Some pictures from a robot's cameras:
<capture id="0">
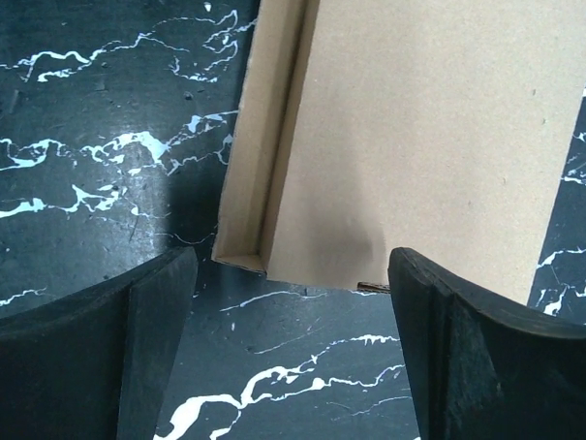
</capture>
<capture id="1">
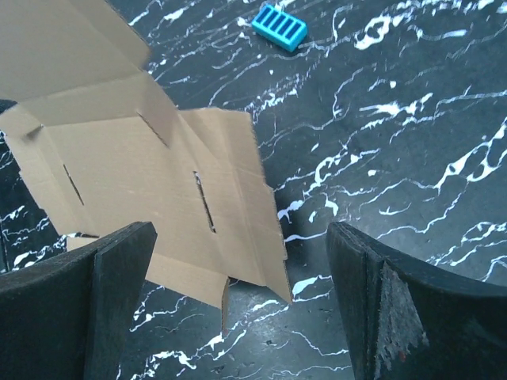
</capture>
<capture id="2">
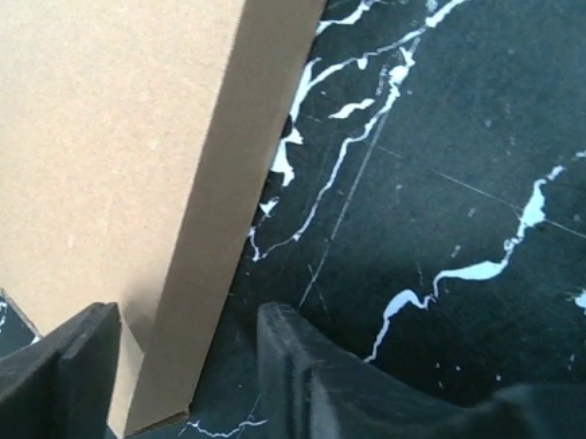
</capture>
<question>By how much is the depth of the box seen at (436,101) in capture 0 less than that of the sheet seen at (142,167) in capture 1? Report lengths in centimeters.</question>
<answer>7.3 cm.</answer>
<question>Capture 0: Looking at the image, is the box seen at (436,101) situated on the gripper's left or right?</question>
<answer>Right.</answer>
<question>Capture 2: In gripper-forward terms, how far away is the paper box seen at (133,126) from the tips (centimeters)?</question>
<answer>3.8 cm.</answer>
